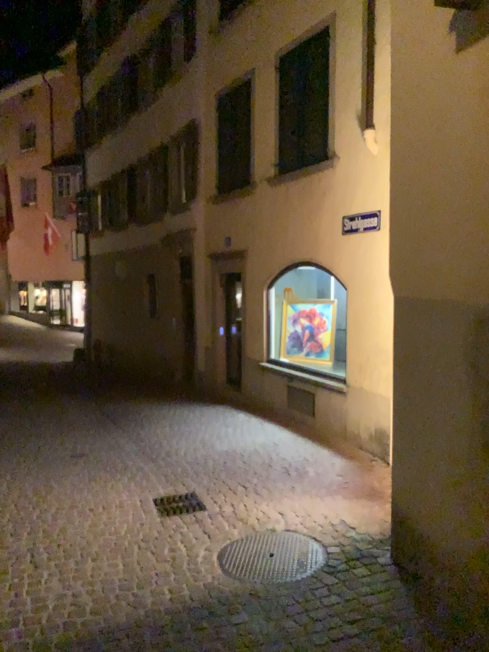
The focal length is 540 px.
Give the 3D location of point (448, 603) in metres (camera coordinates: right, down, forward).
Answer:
(1.08, 1.51, 2.88)

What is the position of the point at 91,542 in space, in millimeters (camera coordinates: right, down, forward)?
(-1073, 1582, 3854)

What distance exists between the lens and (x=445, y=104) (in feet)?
9.33

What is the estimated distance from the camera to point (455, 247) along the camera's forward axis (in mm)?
2828

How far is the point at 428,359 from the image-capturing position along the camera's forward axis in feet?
10.2

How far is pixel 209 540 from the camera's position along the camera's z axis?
389 centimetres

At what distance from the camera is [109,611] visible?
2.99 meters

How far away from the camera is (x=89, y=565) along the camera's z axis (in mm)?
3506

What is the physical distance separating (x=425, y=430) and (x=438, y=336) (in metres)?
0.56

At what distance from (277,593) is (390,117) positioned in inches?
114

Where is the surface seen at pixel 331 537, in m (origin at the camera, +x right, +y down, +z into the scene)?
(0.62, 1.55, 3.86)

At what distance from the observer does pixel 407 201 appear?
128 inches

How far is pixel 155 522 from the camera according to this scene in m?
4.23

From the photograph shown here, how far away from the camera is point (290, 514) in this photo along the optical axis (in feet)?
14.1

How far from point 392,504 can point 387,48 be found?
2.86 meters

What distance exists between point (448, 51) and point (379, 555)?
9.85 feet
